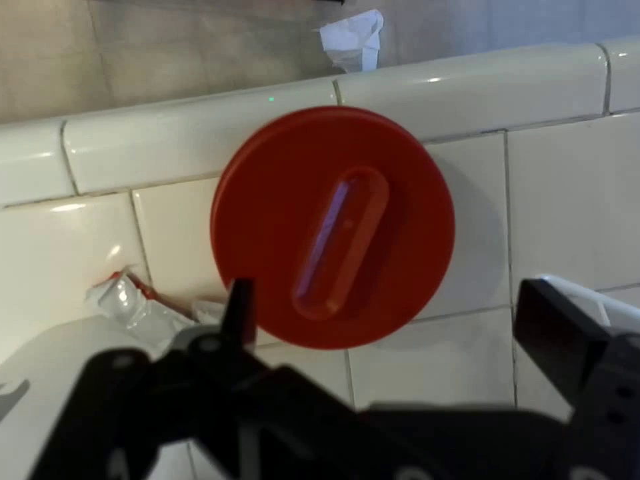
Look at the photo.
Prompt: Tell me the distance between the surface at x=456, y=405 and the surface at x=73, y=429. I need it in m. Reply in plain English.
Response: 0.293 meters

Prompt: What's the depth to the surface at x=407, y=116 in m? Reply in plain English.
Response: Its depth is about 0.281 meters.

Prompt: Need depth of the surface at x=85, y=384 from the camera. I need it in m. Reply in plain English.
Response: I'd estimate 0.098 meters.

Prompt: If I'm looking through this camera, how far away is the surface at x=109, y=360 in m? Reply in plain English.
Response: Approximately 0.104 meters.

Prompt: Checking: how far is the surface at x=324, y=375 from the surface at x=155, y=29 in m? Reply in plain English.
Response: They're about 1.025 meters apart.

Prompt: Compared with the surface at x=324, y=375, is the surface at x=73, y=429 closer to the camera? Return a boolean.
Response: true

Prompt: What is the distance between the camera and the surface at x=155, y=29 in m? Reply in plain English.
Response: About 1.088 meters.

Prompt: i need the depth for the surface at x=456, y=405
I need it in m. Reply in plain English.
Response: Roughly 0.334 meters from the viewpoint.

